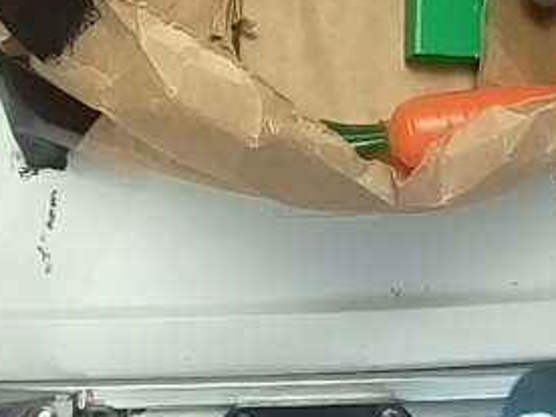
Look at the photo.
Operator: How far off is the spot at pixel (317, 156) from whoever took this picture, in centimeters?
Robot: About 18.2 centimeters
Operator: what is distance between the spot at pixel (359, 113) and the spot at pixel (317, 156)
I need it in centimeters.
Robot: About 10.9 centimeters
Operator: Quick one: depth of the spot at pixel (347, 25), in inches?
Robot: About 11.3 inches
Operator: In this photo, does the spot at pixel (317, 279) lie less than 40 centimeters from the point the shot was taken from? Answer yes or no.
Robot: Yes
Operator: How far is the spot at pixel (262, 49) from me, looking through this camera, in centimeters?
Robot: About 28.6 centimeters
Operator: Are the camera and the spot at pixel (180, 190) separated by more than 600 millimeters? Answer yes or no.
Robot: No
